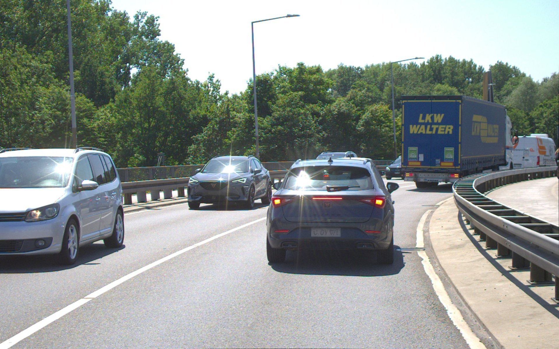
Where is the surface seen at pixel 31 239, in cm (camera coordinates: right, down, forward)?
(-332, 92, 1345)

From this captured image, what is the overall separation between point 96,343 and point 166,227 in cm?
1291

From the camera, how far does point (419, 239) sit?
17734 millimetres

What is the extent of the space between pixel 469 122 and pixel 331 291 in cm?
3164

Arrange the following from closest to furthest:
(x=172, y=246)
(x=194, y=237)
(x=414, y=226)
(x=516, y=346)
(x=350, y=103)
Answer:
(x=516, y=346) < (x=172, y=246) < (x=194, y=237) < (x=414, y=226) < (x=350, y=103)

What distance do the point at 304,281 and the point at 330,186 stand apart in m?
1.35

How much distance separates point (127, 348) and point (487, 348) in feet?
9.21

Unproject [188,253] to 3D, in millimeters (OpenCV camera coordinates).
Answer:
(-1368, 1261, 15366)

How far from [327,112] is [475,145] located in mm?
35304

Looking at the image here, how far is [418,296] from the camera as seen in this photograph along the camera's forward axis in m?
10.7

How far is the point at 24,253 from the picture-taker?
44.2ft

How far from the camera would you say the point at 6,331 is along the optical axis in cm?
853

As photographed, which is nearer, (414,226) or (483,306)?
(483,306)

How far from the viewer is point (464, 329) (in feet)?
27.8

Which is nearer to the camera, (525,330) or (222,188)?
(525,330)

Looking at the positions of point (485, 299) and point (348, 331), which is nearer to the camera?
point (348, 331)

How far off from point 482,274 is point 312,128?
6327cm

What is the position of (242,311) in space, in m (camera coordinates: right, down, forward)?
(-0.34, 1.35, 9.64)

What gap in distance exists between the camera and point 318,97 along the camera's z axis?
256 feet

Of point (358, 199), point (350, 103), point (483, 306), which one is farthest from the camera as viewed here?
point (350, 103)

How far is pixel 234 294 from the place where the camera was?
10.9m

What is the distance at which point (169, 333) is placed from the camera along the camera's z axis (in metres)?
8.48

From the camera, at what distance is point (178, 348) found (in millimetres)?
7892
